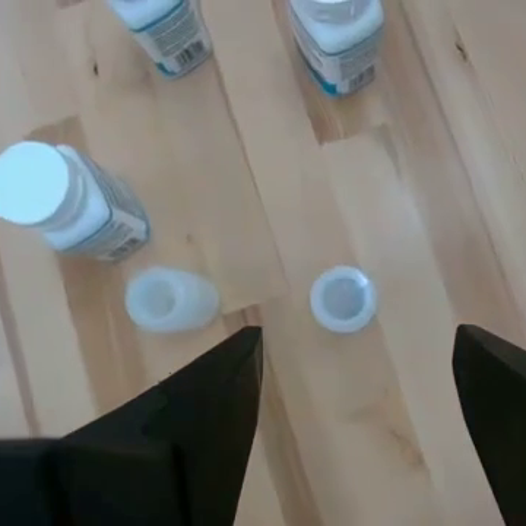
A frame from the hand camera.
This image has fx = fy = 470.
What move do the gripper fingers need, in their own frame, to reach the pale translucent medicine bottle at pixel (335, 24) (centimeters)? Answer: Left by 0.3 centimeters, up by 8.6 centimeters and forward by 15.4 centimeters.
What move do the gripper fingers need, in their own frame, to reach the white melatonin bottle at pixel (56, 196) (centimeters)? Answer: Left by 13.0 centimeters, up by 1.1 centimeters and forward by 11.4 centimeters.
